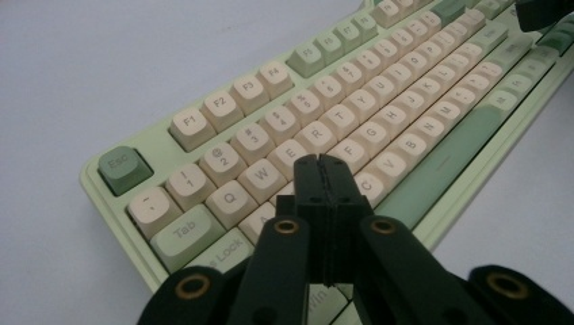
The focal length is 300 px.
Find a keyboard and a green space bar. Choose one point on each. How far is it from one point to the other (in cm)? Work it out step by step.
Keyboard: at (412, 92), depth ≈ 17.9 cm
Green space bar: at (412, 199), depth ≈ 14.0 cm
Difference in the image plane ≈ 6.3 cm
Depth difference = 17.9 - 14.0 = 3.9 cm
Distance = sqrt(difference in the image plane^2 + depth difference^2) = sqrt(6.3^2 + 3.9^2) = 7.4 cm
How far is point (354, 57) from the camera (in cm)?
19.6
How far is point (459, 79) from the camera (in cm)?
19.7
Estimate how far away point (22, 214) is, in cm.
15.9
